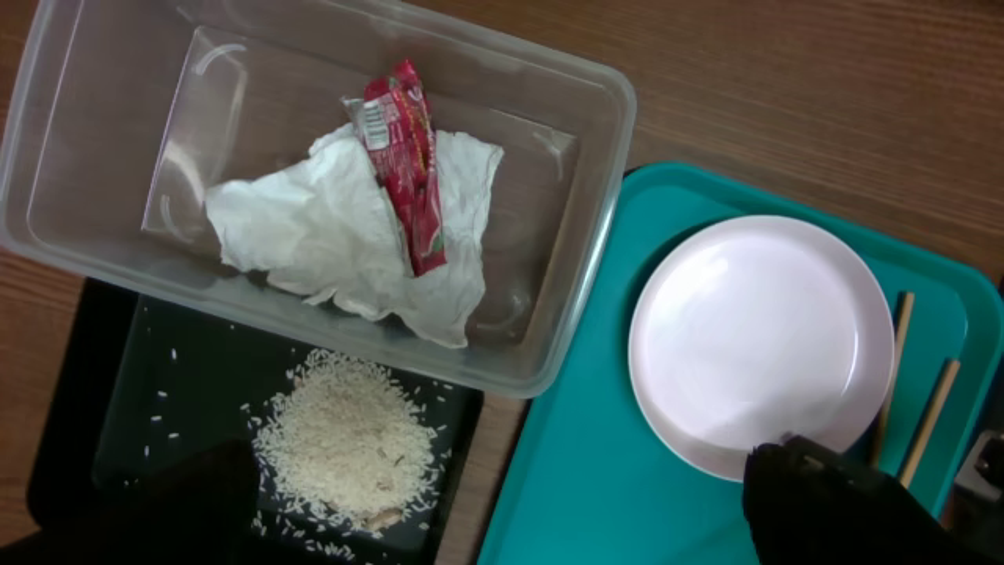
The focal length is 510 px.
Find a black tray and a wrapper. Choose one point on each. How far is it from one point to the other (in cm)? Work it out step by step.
Black tray: at (94, 361), depth ≈ 35.2 cm
Wrapper: at (405, 157), depth ≈ 34.2 cm
Difference across the image ≈ 26.0 cm
Depth difference = 35.2 - 34.2 = 1.0 cm
Total distance = √(difference across the image² + depth difference²) = √(26.0² + 1.0²) = 26.0 cm
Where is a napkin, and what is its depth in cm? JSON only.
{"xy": [328, 236], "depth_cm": 34.8}
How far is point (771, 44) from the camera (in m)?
0.370
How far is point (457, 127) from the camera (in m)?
0.365
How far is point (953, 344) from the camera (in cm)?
37.6
